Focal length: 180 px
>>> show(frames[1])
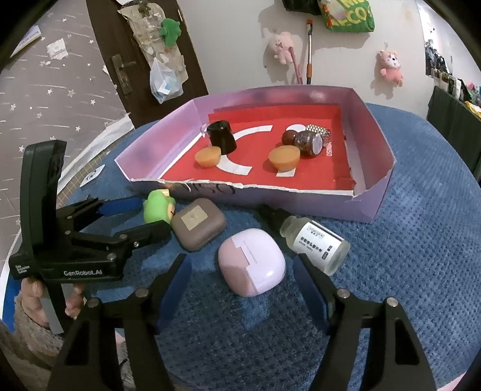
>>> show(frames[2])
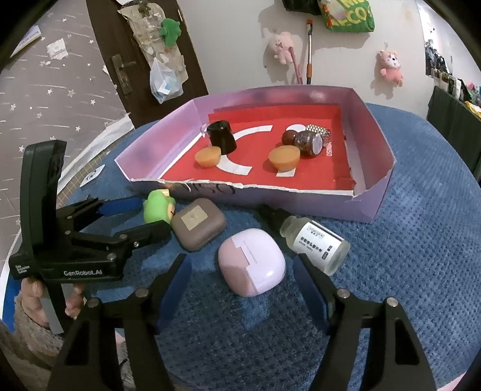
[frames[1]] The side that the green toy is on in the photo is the left.
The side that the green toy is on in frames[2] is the left.
